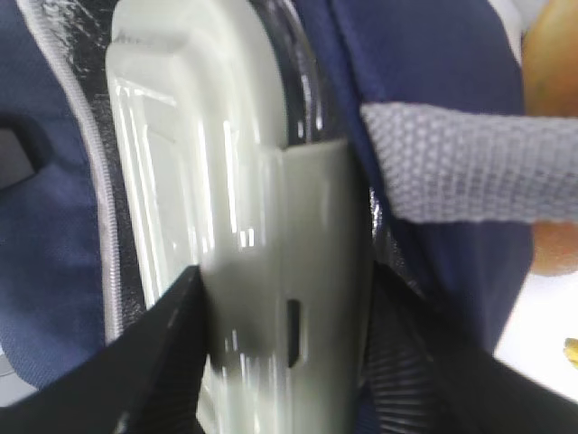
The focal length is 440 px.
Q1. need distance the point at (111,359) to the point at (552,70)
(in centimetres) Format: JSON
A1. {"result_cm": 17.1}

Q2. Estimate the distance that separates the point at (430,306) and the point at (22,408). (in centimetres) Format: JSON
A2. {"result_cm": 7.4}

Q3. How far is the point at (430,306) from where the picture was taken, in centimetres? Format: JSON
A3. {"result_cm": 9.4}

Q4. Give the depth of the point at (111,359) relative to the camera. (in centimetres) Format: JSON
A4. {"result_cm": 7.5}

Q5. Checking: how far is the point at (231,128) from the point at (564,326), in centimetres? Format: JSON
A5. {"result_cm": 22.4}

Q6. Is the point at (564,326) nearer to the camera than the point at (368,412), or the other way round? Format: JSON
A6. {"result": "point at (368,412)"}

